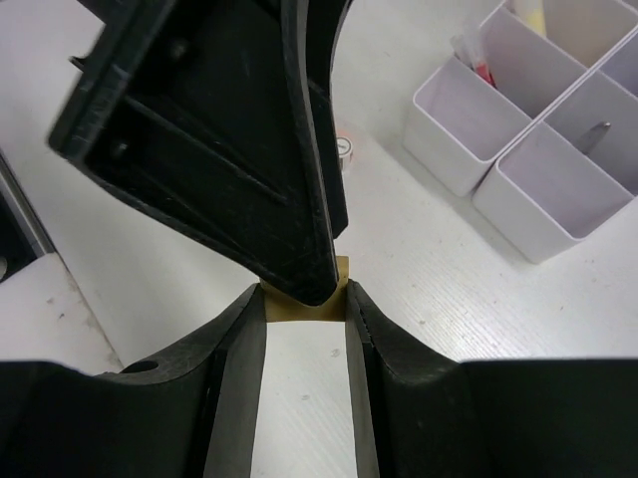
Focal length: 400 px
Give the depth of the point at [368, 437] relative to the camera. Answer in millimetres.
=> 30 millimetres.
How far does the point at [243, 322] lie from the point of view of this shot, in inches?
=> 4.0 inches.
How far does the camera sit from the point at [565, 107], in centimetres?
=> 33.2 centimetres.
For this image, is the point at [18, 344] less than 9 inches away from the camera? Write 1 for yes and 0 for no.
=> 0
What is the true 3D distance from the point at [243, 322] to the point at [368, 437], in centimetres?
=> 7.6 centimetres.
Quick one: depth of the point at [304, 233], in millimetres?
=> 117 millimetres.
